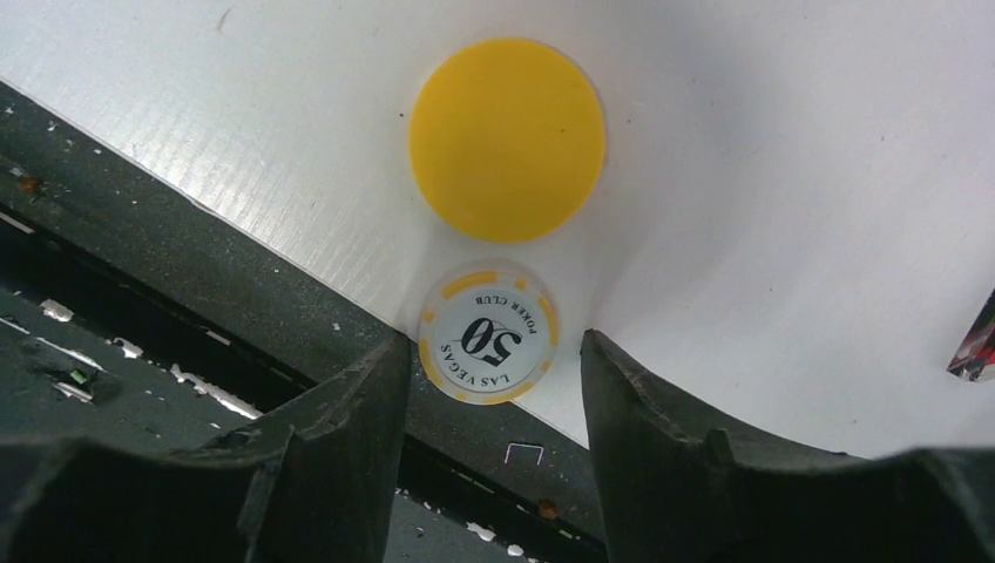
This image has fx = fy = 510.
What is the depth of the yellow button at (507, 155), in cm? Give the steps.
Actual span ≈ 4.9 cm
Opposite edges: (507, 39), (507, 242)
Apparent span = 242 - 39 = 203 px
Depth = focal length * actual span / apparent span = 510 * 4.9 / 203 = 12.3 cm
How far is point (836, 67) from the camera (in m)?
0.138
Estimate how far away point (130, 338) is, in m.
0.132
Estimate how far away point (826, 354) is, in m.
0.167
